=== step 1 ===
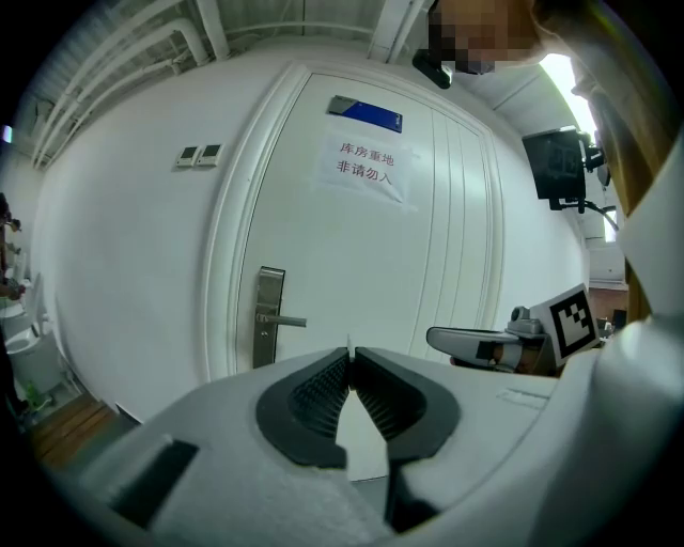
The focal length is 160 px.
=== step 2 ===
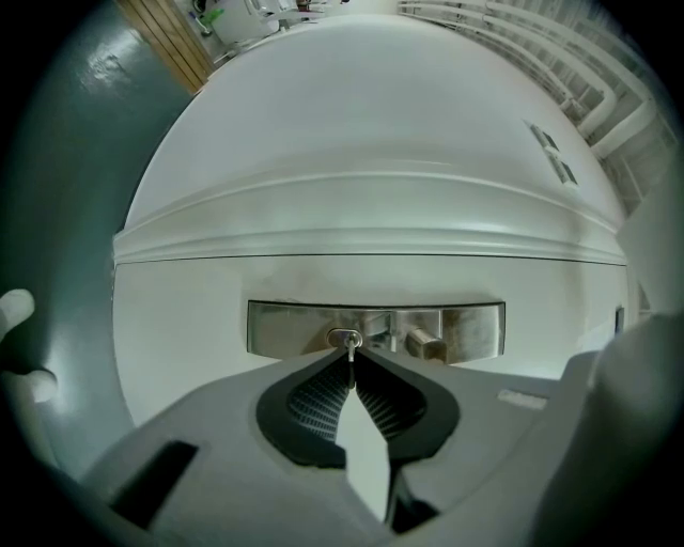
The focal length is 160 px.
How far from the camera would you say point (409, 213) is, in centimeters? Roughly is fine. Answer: 16 centimetres
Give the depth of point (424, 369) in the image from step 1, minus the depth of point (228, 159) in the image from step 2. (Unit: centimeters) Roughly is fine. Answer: -13 centimetres
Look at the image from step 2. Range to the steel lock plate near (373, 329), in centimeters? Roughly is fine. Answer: 15 centimetres
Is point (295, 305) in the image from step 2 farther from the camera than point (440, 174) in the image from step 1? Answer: No
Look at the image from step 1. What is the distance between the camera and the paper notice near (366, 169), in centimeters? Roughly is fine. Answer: 46 centimetres
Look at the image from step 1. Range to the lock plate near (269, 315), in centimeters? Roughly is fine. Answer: 42 centimetres
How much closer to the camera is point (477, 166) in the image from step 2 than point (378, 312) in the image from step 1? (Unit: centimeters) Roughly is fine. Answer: 32 centimetres
